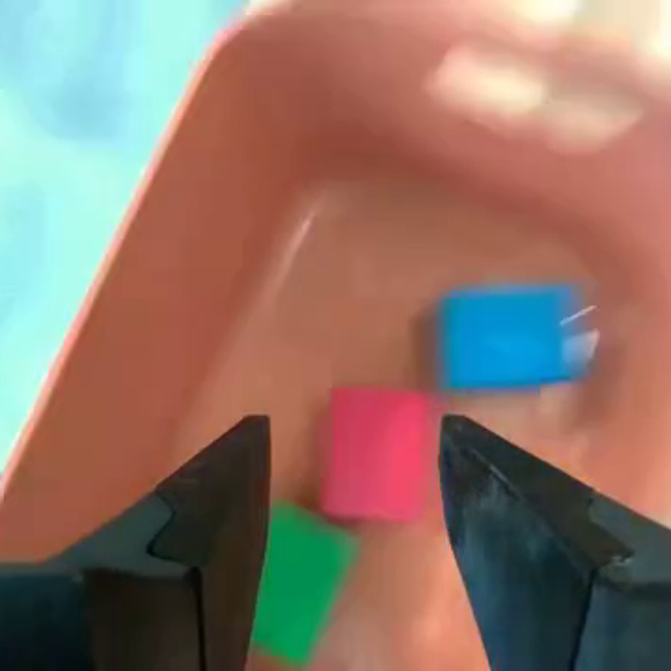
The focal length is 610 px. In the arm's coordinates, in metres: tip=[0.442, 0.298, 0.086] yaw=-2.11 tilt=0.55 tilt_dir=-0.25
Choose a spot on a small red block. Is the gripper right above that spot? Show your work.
Small red block: pixel (383, 427)
Where the gripper would land: (379, 446)
Gap right in the picture: about 0.001 m
Gap up in the picture: about 0.005 m
Picture right, in the arm's axes = (cos(yaw), sin(yaw)) = (cos(-2.11), sin(-2.11)) = (-0.513, -0.858)
Picture up, in the arm's axes = (-sin(yaw), cos(yaw)) = (0.858, -0.513)
Move = gap right * picture right + gap up * picture up = 0.001 * (-0.513, -0.858) + 0.005 * (0.858, -0.513) = (0.004, -0.003) m
New position = tip + move = (0.442, 0.298) + (0.004, -0.003) = (0.446, 0.295) m
Length of the move = sqrt(0.004^2 + (-0.003)^2) = 0.005 m
Lined up (within 0.02 m)? 0.005 < 0.02, so yes
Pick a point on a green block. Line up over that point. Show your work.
Green block: pixel (312, 548)
Where the gripper would land: (379, 446)
Gap right in the picture: about -0.020 m
Gap up in the picture: about -0.027 m
Picture right, in the arm's axes = (cos(yaw), sin(yaw)) = (cos(-2.11), sin(-2.11)) = (-0.513, -0.858)
Picture up, in the arm's axes = (-sin(yaw), cos(yaw)) = (0.858, -0.513)
Move = gap right * picture right + gap up * picture up = -0.020 * (-0.513, -0.858) + (-0.027) * (0.858, -0.513) = (-0.013, 0.031) m
New position = tip + move = (0.442, 0.298) + (-0.013, 0.031) = (0.429, 0.329) m
Length of the move = sqrt((-0.013)^2 + 0.031^2) = 0.034 m
Lined up before the move (within 0.02 m)? 0.034 >= 0.02, so no
